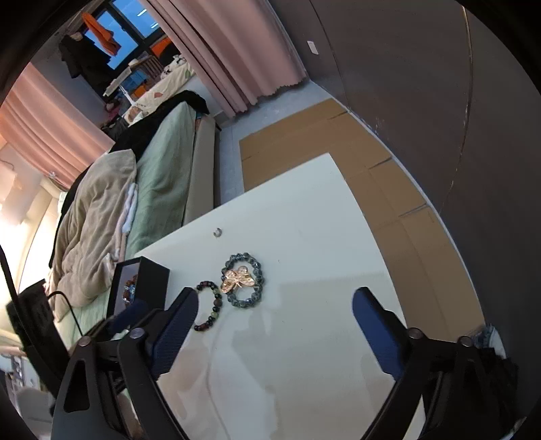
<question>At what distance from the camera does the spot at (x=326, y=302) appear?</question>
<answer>Close to 7.4 inches.</answer>
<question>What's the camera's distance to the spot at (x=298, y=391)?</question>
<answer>About 6.1 inches.</answer>
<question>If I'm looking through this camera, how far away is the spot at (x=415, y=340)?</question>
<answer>Somewhere near 2.3 inches.</answer>
